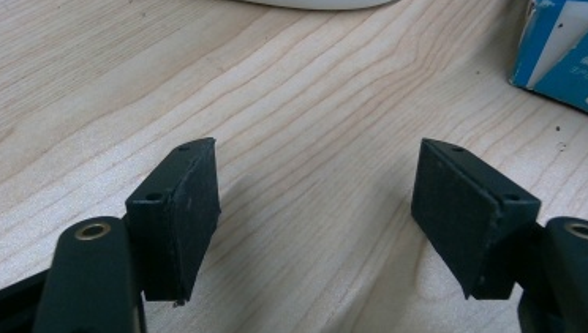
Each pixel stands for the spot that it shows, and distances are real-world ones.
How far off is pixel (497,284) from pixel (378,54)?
approx. 0.097 m

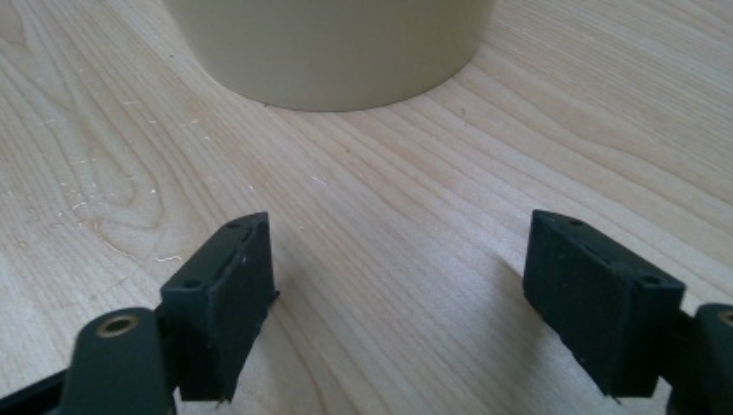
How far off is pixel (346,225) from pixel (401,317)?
approx. 0.032 m

